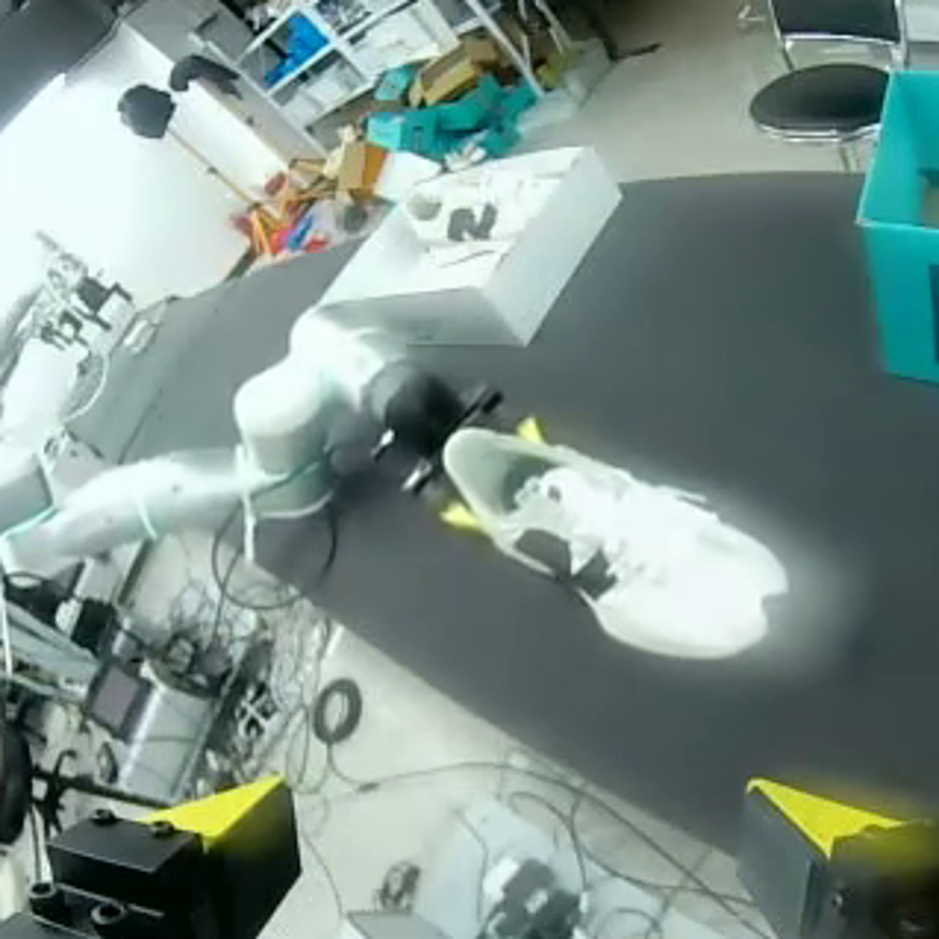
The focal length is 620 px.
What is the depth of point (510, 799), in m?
1.22
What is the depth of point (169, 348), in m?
1.76
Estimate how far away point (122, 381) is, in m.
2.07
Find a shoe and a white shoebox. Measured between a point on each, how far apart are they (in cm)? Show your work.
Shoe: at (675, 581), depth ≈ 38.6 cm
White shoebox: at (460, 295), depth ≈ 65.6 cm
Gap across the image ≈ 35.8 cm
Depth gap = 65.6 − 38.6 = 27.0 cm
Total distance = √(gap across the image² + depth gap²) = √(35.8² + 27.0²) = 44.8 cm
